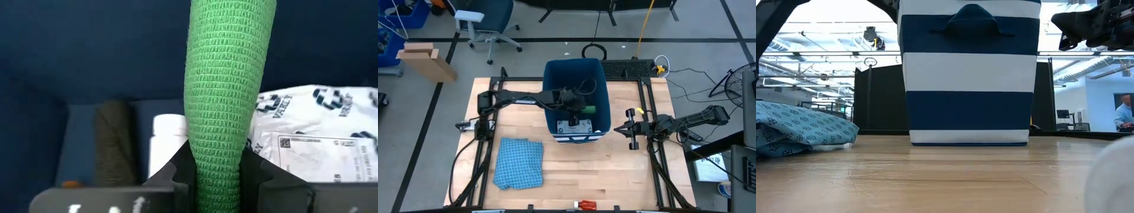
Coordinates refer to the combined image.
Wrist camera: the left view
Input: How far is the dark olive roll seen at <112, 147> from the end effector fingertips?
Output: 11.4 cm
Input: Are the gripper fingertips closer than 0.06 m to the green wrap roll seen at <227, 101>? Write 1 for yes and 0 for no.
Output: 1
